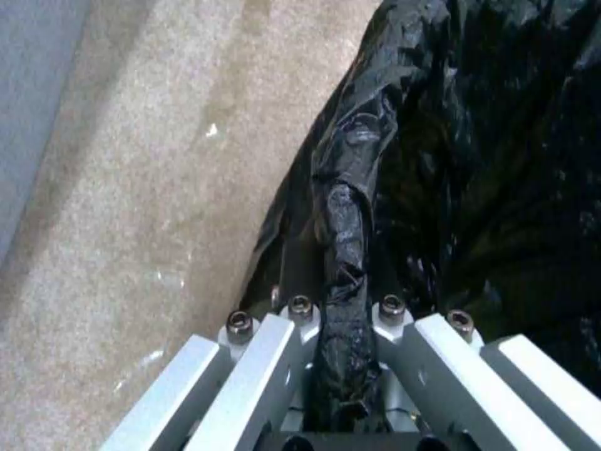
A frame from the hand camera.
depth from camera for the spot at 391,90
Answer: 131 millimetres
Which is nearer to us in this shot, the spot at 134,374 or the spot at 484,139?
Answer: the spot at 484,139
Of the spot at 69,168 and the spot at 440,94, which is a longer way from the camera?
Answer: the spot at 69,168
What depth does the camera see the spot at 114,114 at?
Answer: 395 millimetres
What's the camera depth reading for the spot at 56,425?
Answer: 285 millimetres
